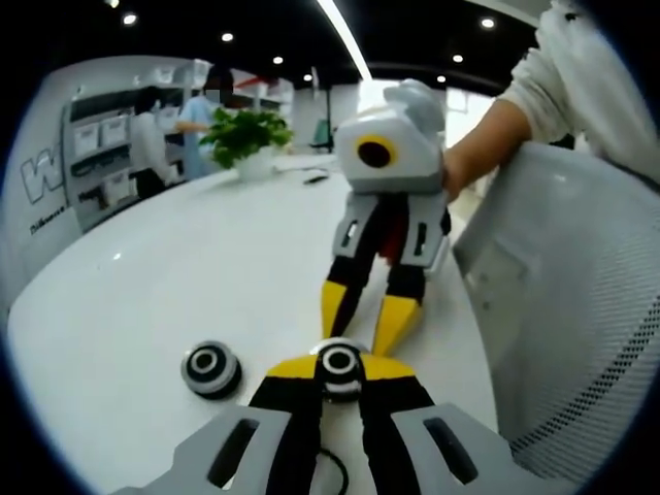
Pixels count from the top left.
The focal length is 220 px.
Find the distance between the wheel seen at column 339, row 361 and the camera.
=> 4.9 in
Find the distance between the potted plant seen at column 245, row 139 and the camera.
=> 25.4 in
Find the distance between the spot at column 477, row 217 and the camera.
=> 10.1 in
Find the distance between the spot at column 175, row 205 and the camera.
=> 22.0 in
